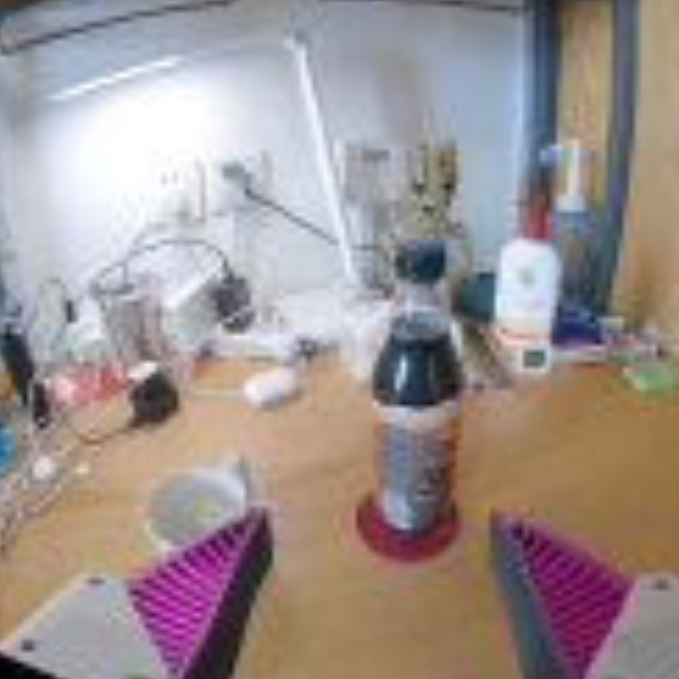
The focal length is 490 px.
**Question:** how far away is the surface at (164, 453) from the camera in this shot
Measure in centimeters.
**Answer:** I'd say 48.5 centimeters.

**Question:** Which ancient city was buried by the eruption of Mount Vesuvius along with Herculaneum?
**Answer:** Pompeii was buried along with Herculaneum in AD 79.

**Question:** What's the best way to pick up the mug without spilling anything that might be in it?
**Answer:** Grip it gently and keep it upright.

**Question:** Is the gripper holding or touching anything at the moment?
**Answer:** No, its jaws are open and it isn't holding anything.

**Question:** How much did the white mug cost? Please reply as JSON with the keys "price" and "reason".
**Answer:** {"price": null, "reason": "The photo can't show what the mug cost."}

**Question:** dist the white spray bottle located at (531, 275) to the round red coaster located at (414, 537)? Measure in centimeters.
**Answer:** Approximately 34.1 centimeters.

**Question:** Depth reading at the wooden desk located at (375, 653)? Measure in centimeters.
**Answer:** Approximately 28.9 centimeters.

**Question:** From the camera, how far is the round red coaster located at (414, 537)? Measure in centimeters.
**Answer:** Maybe 37.5 centimeters.

